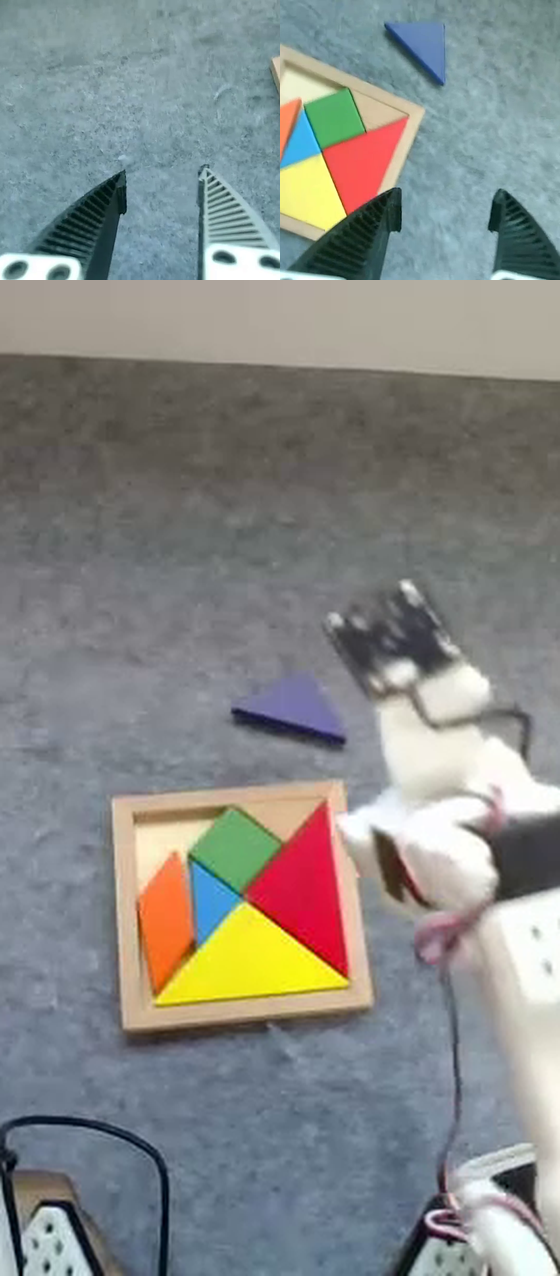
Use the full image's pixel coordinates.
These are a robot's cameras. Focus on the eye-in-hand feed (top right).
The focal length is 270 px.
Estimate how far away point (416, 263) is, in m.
0.207
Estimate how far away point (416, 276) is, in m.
0.206
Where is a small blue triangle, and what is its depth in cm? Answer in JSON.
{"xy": [300, 141], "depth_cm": 19.6}
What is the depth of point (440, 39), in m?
0.215
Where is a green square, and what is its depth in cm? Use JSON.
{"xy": [334, 117], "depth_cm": 19.9}
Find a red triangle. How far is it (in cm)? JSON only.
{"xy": [366, 158], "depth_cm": 20.0}
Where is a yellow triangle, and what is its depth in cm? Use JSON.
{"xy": [292, 189], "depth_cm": 19.4}
